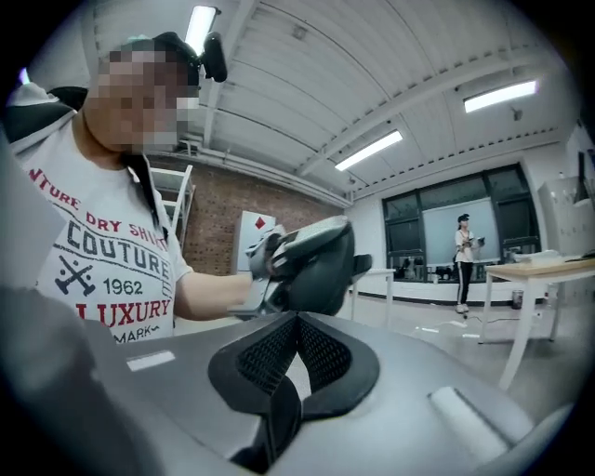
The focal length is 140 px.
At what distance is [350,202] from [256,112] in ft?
10.20

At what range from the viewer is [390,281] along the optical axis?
133.4 centimetres

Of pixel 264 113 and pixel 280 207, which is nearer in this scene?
pixel 264 113

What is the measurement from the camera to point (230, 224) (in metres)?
2.38

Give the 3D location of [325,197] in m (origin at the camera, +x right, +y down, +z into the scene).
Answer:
(0.735, -1.082, 3.483)

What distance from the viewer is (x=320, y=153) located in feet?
7.62

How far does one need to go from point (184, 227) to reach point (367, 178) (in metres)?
3.90

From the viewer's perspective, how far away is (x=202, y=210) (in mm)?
2130

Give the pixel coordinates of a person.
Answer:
[462,261]

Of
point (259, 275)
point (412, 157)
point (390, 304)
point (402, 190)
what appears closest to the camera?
point (259, 275)

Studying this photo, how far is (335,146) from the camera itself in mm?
2015

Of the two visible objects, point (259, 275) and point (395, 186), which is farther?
point (395, 186)

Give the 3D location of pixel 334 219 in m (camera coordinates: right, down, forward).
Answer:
(0.039, -0.021, 0.143)

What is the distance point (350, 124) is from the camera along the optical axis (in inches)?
67.58

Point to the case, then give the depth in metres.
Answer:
(322, 265), 0.139 metres

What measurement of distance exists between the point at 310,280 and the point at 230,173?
2.97 metres

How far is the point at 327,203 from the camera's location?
148.41 inches

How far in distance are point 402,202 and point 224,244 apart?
3989 millimetres

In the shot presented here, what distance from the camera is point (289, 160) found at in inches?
105.47
